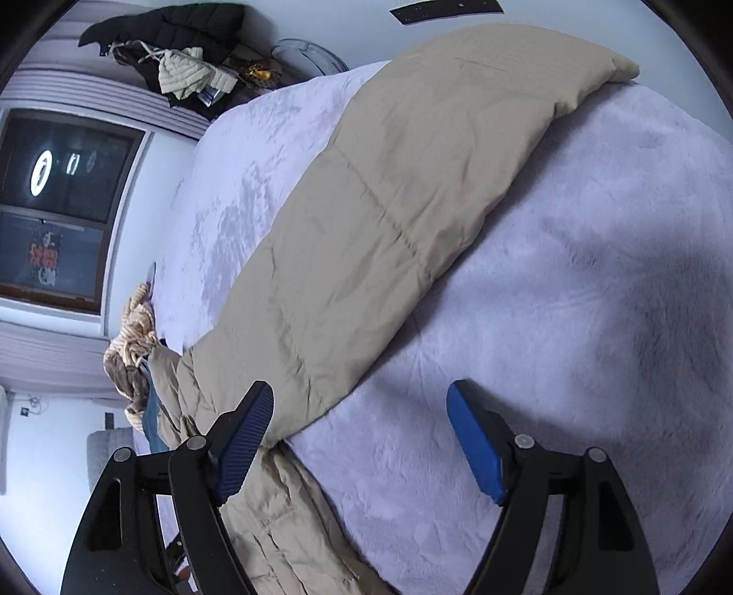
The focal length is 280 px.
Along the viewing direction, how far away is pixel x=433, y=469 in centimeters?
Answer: 11.6 cm
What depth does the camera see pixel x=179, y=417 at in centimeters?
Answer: 38.2 cm
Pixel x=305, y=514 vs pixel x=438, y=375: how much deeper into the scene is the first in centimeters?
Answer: 4.3 cm
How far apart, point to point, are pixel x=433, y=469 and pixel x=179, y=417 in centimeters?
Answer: 44.0 cm
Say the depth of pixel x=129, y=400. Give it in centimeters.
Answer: 78.7 cm
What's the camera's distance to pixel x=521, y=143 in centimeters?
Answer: 8.1 cm
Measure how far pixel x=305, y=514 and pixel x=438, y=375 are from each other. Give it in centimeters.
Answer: 14.5 cm
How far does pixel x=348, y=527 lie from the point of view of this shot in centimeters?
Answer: 15.4 cm
